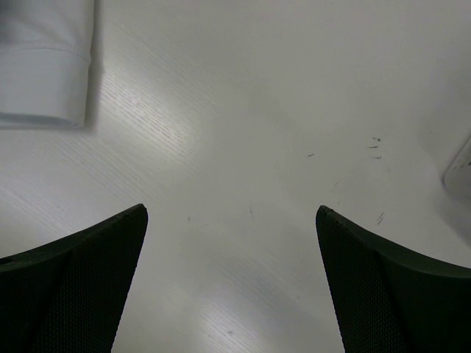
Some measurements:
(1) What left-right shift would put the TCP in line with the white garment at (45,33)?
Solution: For the white garment at (45,33): 19.8 cm to the left.
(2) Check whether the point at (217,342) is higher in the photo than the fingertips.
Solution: No.
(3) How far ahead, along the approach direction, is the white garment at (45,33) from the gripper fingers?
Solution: Around 21.7 cm to go.
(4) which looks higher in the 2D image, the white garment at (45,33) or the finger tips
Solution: In the 2D image, the white garment at (45,33) appears higher than the finger tips.
